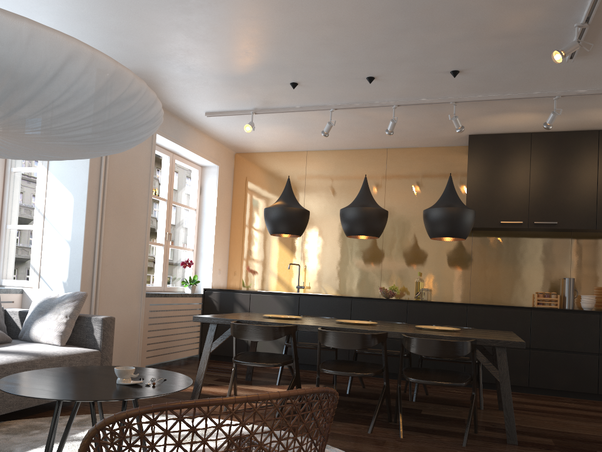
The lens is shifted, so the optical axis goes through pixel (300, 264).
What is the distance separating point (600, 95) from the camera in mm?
4583

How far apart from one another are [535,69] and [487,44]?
2.10ft

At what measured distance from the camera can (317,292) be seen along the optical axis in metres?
6.80

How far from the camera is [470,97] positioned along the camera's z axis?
15.7ft

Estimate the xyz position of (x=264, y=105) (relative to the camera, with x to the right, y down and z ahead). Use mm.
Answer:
(-374, -1627, 5290)

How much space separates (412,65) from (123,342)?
3.65 m

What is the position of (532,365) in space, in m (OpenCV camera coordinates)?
(2.36, 1.02, 5.31)

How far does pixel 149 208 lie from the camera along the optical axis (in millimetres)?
5393

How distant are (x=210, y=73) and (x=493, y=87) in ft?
8.14

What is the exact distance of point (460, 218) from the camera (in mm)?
4019

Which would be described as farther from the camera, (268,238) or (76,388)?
(268,238)

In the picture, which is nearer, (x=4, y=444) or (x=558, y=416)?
(x=4, y=444)

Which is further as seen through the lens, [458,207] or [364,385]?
[364,385]

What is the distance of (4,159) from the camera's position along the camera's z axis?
4.83 meters

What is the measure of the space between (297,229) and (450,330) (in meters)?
1.52

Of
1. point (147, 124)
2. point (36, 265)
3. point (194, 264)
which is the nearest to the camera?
point (147, 124)

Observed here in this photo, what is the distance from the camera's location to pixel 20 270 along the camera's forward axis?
52106 millimetres

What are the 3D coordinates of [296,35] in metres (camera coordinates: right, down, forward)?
(-0.04, -1.67, 3.79)

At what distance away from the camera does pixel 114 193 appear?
4.88 meters

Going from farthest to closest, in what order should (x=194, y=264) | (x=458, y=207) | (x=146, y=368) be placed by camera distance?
1. (x=194, y=264)
2. (x=458, y=207)
3. (x=146, y=368)

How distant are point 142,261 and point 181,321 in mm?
1130

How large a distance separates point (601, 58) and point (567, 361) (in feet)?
9.43

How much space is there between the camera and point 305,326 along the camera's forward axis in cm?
394
